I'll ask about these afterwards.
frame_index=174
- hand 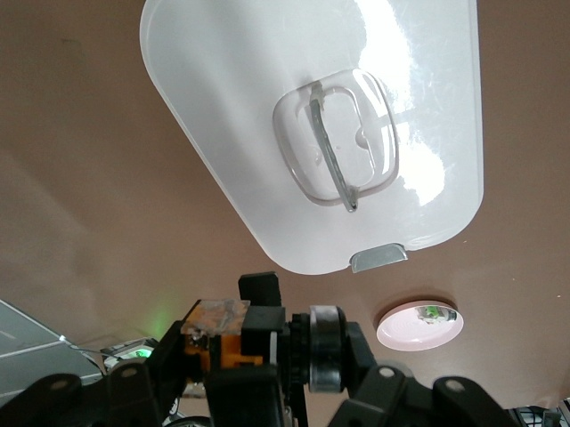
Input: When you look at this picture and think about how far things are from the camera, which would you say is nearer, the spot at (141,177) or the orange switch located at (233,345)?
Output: The orange switch located at (233,345)
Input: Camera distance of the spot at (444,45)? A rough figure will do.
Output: 25 cm
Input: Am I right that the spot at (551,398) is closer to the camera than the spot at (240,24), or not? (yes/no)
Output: No
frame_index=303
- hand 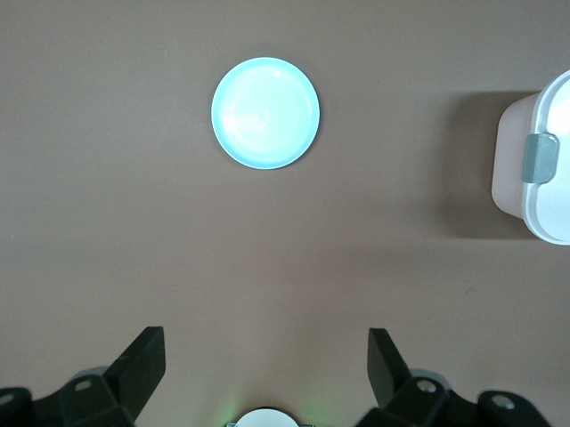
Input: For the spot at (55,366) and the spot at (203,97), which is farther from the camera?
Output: The spot at (55,366)
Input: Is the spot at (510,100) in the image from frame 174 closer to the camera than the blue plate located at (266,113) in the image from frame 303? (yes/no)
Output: Yes
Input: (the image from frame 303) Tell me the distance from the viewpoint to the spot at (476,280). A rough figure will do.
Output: 65 cm
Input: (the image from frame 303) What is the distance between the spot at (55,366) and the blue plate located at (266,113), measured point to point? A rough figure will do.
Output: 67 cm
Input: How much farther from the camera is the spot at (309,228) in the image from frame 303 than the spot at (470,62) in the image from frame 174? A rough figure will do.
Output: 39 cm
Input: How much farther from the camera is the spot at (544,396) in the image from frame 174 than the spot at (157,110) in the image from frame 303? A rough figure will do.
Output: 42 cm
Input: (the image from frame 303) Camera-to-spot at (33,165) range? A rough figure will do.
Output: 64 cm
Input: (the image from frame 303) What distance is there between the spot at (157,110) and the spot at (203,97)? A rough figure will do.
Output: 9 cm
